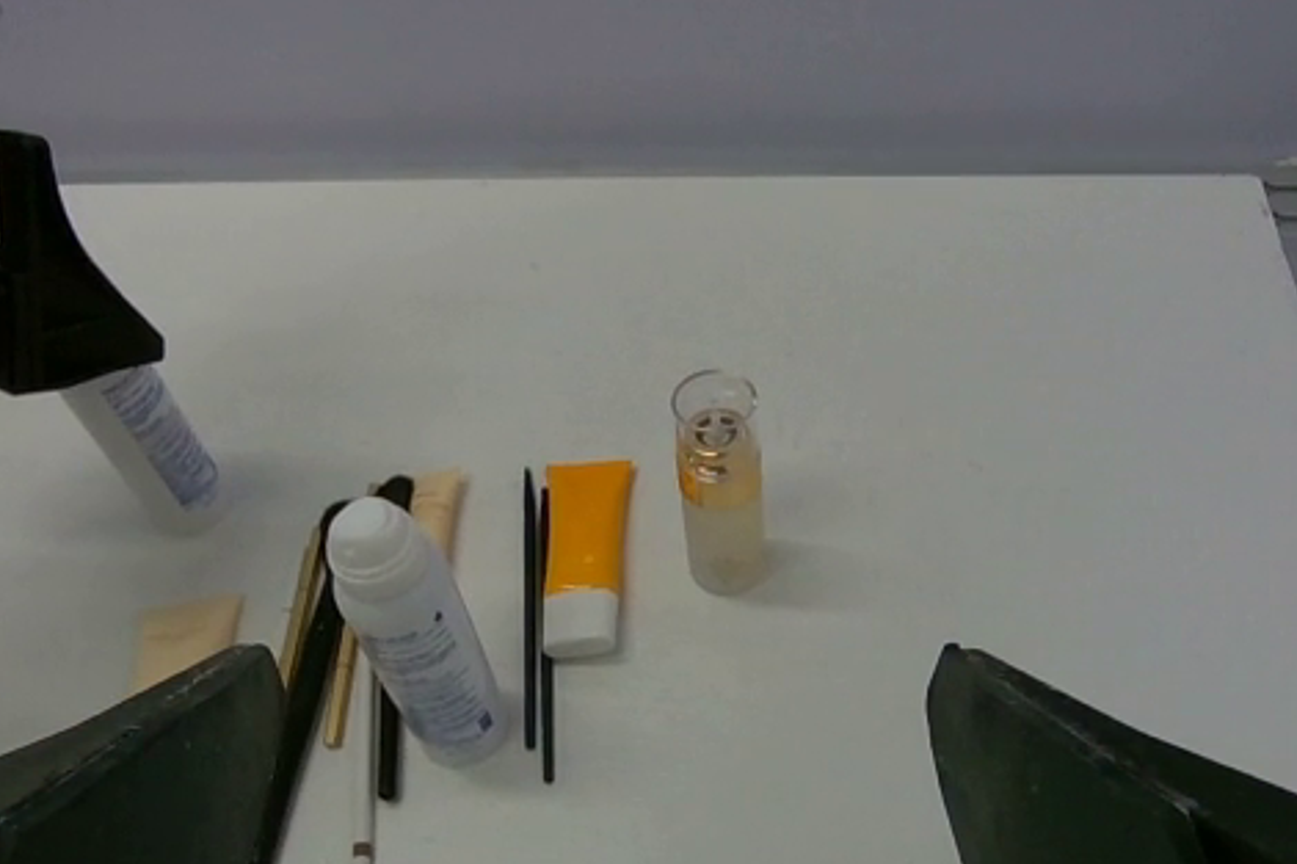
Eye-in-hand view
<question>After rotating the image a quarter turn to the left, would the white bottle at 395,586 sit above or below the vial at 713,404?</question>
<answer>below</answer>
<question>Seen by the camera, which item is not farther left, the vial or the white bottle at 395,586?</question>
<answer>the vial</answer>
